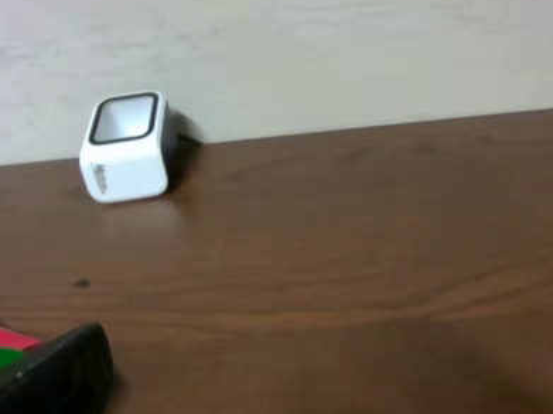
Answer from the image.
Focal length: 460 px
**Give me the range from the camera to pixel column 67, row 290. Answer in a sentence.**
The range from the camera to pixel column 67, row 290 is 41.7 cm.

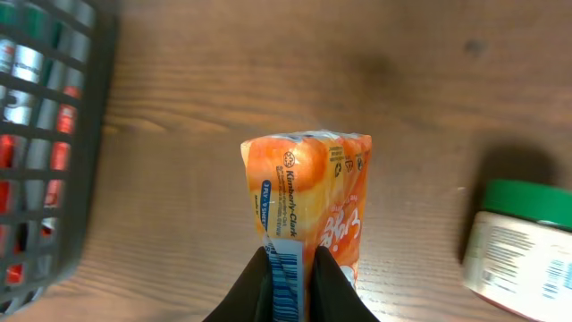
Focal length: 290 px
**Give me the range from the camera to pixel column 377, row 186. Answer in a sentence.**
The range from the camera to pixel column 377, row 186 is 26.4 cm.

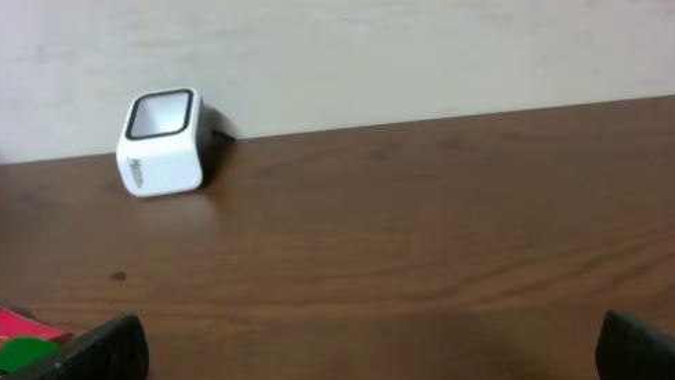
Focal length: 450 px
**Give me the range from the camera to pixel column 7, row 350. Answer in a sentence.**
The range from the camera to pixel column 7, row 350 is 29.7 cm.

